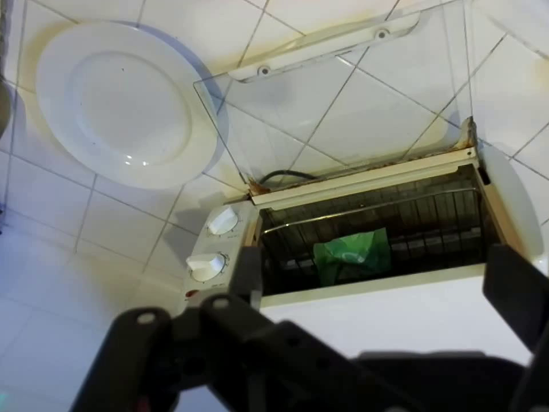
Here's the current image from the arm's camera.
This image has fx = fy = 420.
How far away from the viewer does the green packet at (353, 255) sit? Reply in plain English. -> In camera coordinates, the green packet at (353, 255) has a depth of 19.5 in.
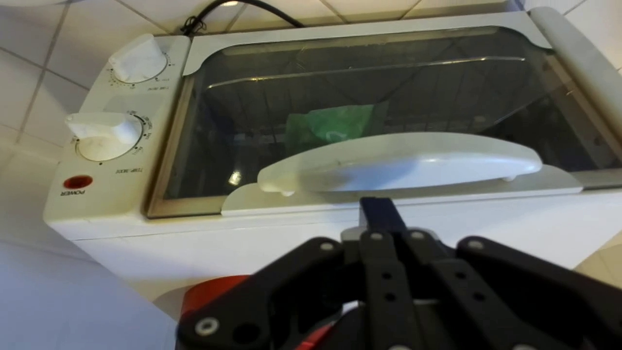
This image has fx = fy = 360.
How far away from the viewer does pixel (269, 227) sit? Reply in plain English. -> In camera coordinates, pixel (269, 227) has a depth of 8.0 in.
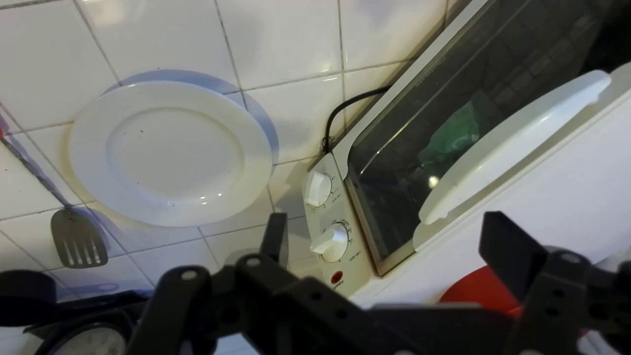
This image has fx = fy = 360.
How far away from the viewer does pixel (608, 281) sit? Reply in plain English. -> In camera coordinates, pixel (608, 281) has a depth of 4.4 in.
